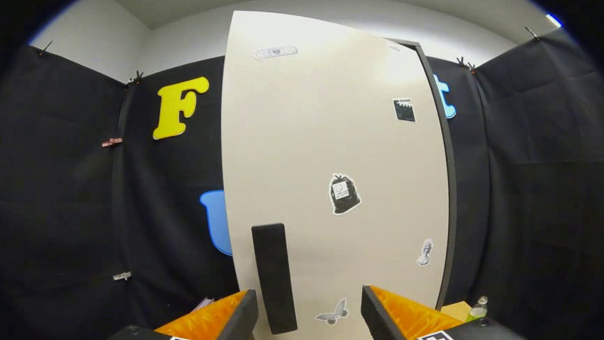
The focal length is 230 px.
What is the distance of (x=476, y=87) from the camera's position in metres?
0.736

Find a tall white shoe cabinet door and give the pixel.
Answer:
[329, 166]

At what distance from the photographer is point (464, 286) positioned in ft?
2.184

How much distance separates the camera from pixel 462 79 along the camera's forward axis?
2.524ft

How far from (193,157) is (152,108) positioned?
35.7 cm

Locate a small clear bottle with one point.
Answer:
(479, 308)

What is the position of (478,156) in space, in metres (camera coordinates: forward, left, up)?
(0.729, -0.722, 0.090)

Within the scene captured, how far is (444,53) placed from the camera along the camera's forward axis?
2.827ft

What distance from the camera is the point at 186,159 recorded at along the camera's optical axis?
71.6 centimetres

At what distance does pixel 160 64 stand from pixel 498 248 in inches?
74.90

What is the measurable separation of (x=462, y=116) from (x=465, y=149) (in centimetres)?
16.1

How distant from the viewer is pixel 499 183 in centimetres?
66.8

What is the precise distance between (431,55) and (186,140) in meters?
1.190

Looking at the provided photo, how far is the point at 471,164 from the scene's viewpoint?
72.8 cm

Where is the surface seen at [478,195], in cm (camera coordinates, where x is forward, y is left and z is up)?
(71.2, -70.9, -9.2)

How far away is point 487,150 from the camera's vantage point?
2.377ft
